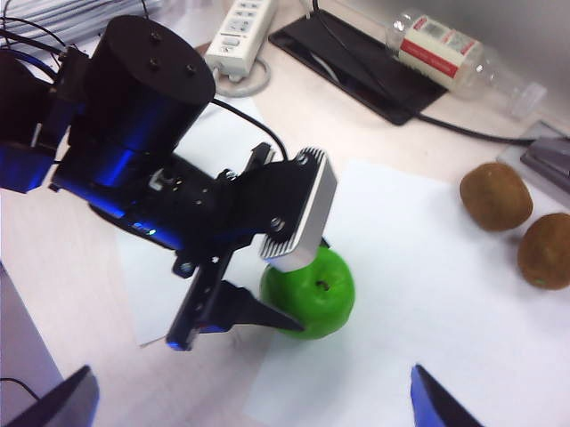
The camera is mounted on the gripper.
Question: Nudging the kiwi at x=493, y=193 sideways with fingers on its left side in the camera's view: toward the gripper or away from the gripper?
Answer: Away from the gripper

Question: Which side of the kiwi, right or left, should a spoon go if it must sit between the kiwi and the green apple in the picture?
Answer: Left

Question: If the photo is cropped starting at the upper edge, would the green apple be removed before the kiwi?
Answer: No

